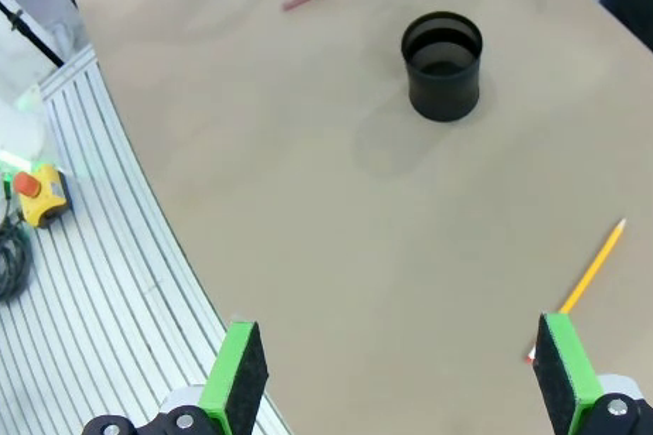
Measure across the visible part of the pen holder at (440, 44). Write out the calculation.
Real size ≈ 12.0 cm
Opposite edges: (442, 12), (442, 120)
Size in pixels = 120 − 12 = 108 px
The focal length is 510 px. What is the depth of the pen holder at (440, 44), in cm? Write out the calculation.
Depth = focal length × real size ÷ size in pixels = 510 × 12.0 ÷ 108 = 56.7 cm
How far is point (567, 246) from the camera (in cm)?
51.9
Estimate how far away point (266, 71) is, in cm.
63.3
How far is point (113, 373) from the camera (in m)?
0.658
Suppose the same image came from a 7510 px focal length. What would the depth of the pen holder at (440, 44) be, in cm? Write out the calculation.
Depth = focal length × real size ÷ size in pixels = 7510 × 12.0 ÷ 108 = 834.4 cm
